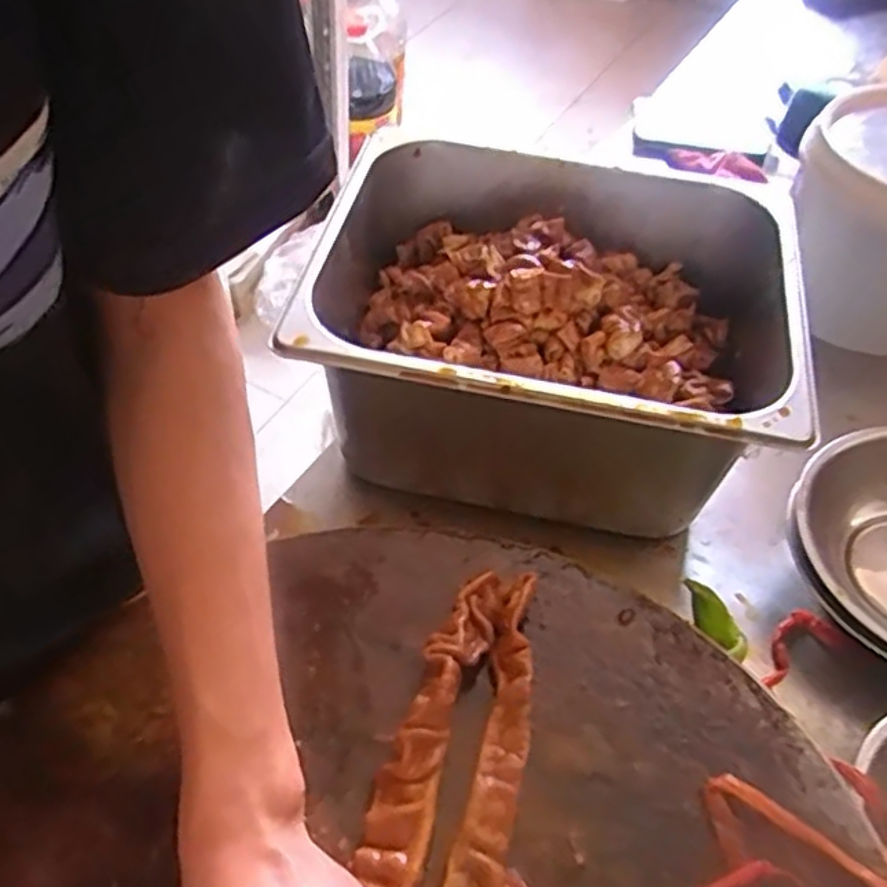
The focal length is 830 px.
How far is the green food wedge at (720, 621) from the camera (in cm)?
52.0
